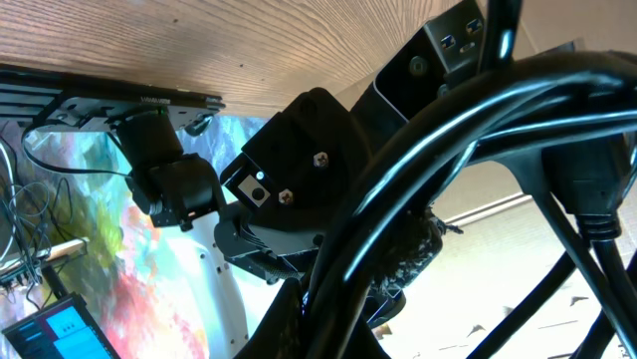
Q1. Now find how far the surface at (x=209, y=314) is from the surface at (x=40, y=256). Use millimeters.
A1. 1091 millimeters.

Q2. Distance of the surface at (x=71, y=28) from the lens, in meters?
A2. 0.260 meters.

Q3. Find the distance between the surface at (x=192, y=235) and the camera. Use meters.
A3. 0.359 meters.

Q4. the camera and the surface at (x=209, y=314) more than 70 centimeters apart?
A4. No.

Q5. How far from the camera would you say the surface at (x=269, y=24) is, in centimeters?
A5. 39.2 centimeters.

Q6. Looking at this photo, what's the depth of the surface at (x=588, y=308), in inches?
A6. 28.5 inches.

